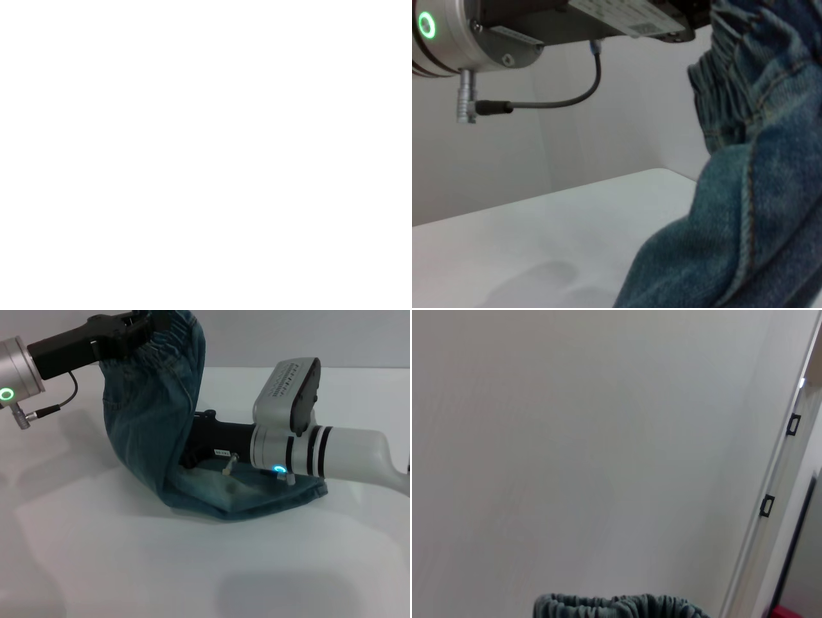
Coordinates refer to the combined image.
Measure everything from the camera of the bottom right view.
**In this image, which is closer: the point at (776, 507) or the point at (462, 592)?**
the point at (462, 592)

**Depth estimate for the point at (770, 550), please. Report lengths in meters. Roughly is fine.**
1.6 m

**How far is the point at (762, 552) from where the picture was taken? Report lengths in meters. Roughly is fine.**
1.6 m

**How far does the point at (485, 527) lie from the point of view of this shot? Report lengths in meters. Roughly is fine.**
0.4 m

